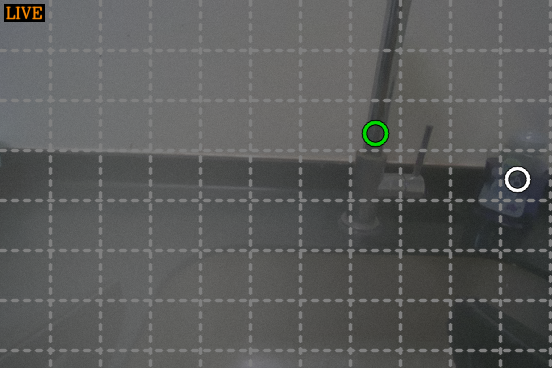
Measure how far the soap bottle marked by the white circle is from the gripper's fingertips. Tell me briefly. 34.6 centimetres in a straight line.
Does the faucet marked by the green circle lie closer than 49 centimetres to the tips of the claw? Yep.
